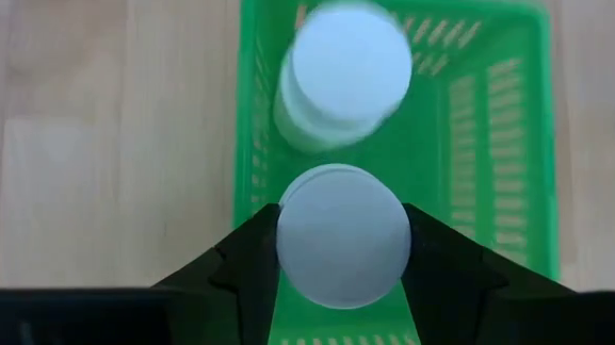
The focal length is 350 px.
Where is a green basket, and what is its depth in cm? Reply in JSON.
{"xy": [459, 151], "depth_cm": 17.1}
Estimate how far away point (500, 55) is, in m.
0.145
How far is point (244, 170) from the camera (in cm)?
11.1
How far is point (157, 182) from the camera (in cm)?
16.0
